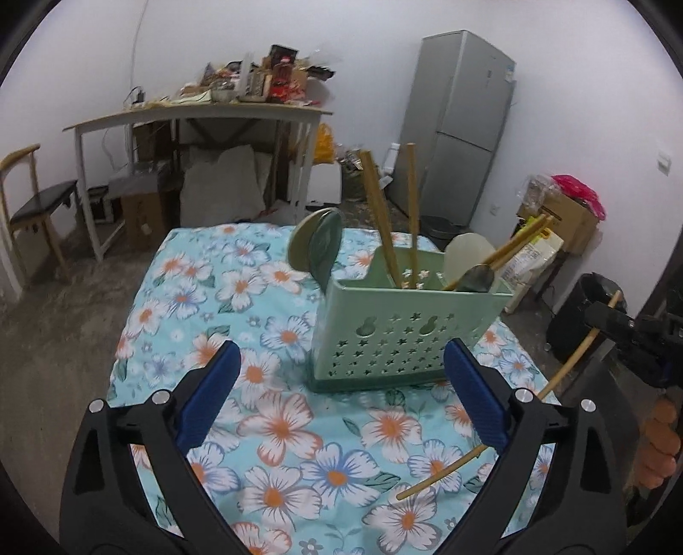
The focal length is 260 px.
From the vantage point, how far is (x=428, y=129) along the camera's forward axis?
1.715m

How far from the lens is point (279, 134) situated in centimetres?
152.3

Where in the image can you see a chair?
[39,205]

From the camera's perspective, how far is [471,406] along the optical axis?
0.262 feet

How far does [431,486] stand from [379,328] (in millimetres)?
170

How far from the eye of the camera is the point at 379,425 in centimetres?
22.4

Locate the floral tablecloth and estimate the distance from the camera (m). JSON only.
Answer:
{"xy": [299, 427], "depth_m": 0.209}

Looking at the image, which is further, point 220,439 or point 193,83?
point 193,83

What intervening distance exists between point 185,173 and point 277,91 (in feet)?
2.073

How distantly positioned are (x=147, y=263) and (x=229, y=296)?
1.084 m

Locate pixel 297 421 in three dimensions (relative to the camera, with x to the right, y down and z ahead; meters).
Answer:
(-0.042, 0.138, 0.212)

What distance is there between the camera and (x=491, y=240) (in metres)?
2.006

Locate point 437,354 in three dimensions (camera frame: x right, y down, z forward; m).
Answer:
(0.101, 0.088, 0.258)

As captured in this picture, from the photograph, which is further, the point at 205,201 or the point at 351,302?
the point at 205,201

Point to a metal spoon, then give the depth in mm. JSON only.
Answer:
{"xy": [476, 278], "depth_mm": 202}

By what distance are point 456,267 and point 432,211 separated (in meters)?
1.946

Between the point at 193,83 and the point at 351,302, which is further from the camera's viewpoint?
the point at 193,83

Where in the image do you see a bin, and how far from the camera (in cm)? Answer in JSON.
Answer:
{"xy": [440, 229], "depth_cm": 154.6}

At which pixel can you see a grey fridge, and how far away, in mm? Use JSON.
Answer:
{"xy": [461, 124], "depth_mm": 1577}

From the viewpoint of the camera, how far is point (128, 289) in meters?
0.871

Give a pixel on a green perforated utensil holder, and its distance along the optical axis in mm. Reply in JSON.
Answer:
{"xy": [401, 329], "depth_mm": 215}

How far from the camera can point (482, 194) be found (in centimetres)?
207.4

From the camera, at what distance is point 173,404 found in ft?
0.202
